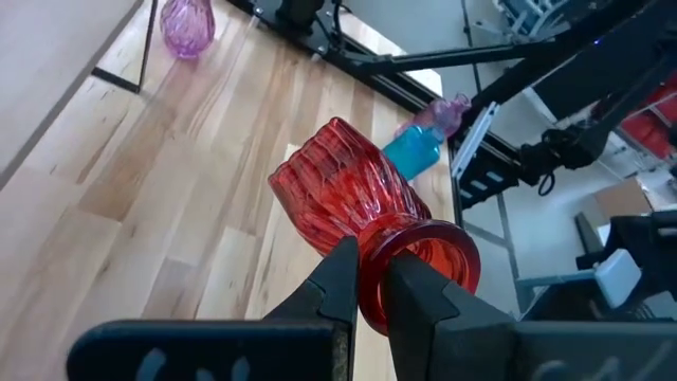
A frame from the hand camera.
Of point (22, 123) and point (129, 233), the one farther from the camera is point (129, 233).
Of point (421, 85) and point (490, 194), the one farther from the camera is point (490, 194).
Of point (300, 53) and point (63, 105), the one farther from the camera is point (300, 53).
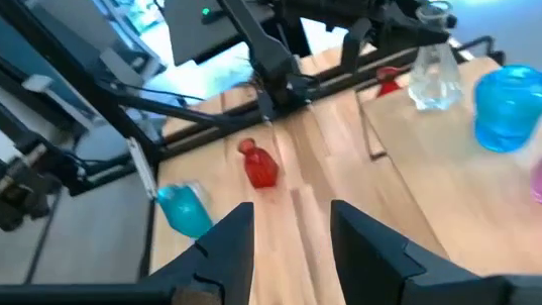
Of point (321, 201) and point (229, 180), the one farther from the camera is point (229, 180).
Of point (4, 64) and point (247, 114), the one farther from the camera is point (4, 64).
Of point (514, 207) and point (214, 237), the one farther from the camera is point (514, 207).
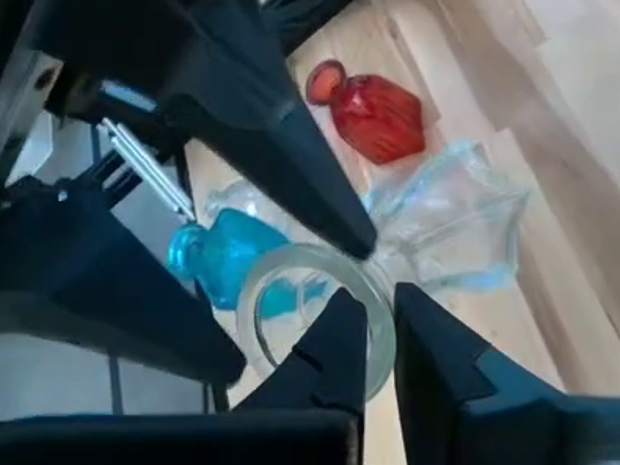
Of point (149, 52) and point (592, 256), the one farther from the camera is point (592, 256).
Of point (611, 253) and point (190, 231), the one farther from the camera is point (190, 231).
Of point (126, 13) and point (438, 44), the one farther from the camera is point (438, 44).
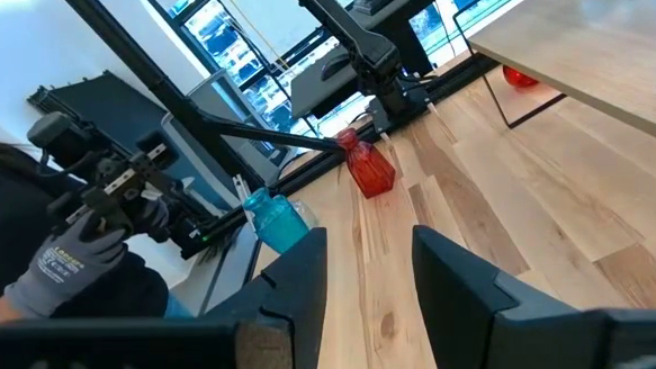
Of point (127, 132) and point (326, 362), the one farther from the camera is point (127, 132).
Of point (533, 231) and point (621, 56), the one farther from the camera is point (533, 231).
Of point (647, 26) and point (93, 239), the one farther from the camera is point (93, 239).
